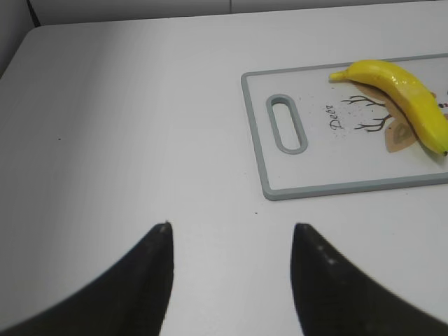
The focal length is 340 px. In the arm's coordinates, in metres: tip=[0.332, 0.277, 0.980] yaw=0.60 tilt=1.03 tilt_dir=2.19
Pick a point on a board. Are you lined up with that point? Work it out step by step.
Board: at (335, 188)
Going straight down, the gripper lands: below the image
Offset right in the image ~ 0.115 m
Offset up in the image ~ 0.165 m
Image right, in the arm's axes = (cos(yaw), sin(yaw)) = (cos(0.60), sin(0.60)) = (0.825, 0.565)
Image up, in the arm's axes = (-sin(yaw), cos(yaw)) = (-0.565, 0.825)
Move = offset right * image right + offset up * image up = 0.115 * (0.825, 0.565) + 0.165 * (-0.565, 0.825) = (0.002, 0.201) m
New position = tip + move = (0.332, 0.277) + (0.002, 0.201) = (0.334, 0.478) m
Distance to move = sqrt(0.002**2 + 0.201**2) = 0.201 m
Lined up (within 0.02 m)? 0.201 >= 0.02, so no
